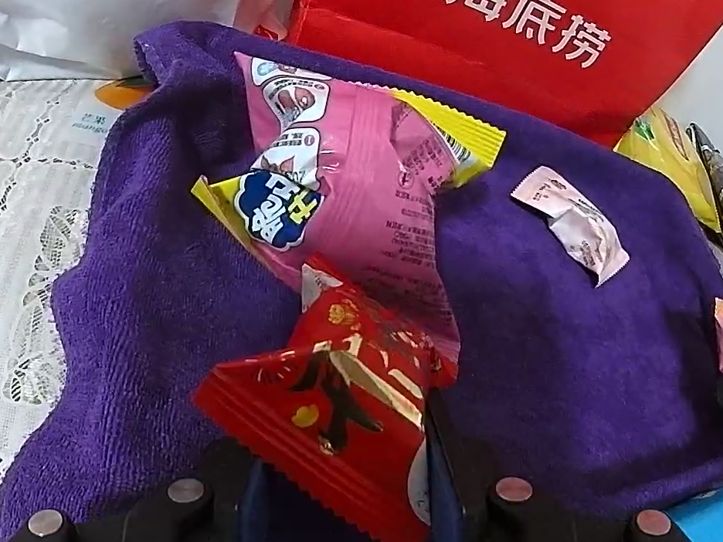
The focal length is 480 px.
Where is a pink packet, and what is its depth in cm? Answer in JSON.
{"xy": [366, 160], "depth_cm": 12.8}
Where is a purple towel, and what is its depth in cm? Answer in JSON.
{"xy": [589, 390], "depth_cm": 18.9}
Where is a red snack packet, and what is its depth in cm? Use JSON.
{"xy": [332, 407], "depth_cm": 9.0}
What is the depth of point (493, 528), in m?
0.069
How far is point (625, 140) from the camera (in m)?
0.291
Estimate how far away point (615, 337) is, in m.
0.213
